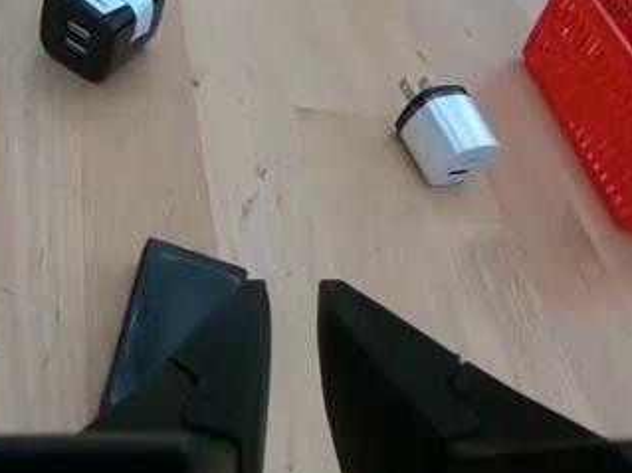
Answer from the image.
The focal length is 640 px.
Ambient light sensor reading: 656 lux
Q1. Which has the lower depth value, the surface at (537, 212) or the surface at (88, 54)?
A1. The surface at (88, 54).

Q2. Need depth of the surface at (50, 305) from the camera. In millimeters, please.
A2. 189 mm.

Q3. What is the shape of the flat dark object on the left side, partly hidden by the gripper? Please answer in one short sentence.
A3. It appears to be rectangular.

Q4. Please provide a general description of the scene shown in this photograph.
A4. The photograph shows a light wooden surface viewed from above, with the dark jaws of a gripper at the bottom edge. Two small plug-like devices, a flat dark object and part of a red perforated container are on the surface.

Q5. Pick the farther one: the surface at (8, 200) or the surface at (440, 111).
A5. The surface at (440, 111).

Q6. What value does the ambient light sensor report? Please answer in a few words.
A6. 656 lux

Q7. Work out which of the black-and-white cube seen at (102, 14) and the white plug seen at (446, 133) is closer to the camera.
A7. The black-and-white cube.

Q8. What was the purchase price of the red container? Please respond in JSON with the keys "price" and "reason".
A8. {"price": null, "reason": "The price of the red container cannot be determined from the photograph."}

